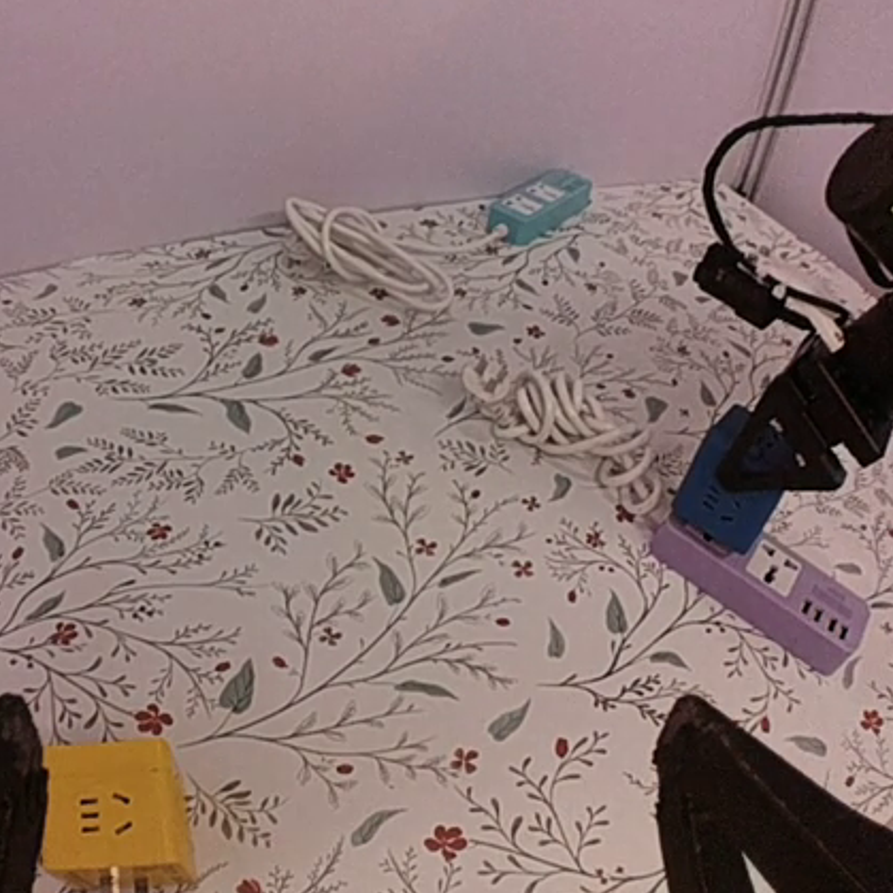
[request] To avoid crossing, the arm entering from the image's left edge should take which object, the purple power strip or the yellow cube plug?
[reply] The yellow cube plug.
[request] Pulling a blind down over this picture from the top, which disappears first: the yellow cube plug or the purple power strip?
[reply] The purple power strip.
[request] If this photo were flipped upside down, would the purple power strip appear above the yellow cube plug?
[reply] No.
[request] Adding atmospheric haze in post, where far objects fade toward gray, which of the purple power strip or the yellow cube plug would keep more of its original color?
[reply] The yellow cube plug.
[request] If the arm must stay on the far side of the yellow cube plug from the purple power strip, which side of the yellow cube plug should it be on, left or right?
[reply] Left.
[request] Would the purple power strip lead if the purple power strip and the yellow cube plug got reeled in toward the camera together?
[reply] No.
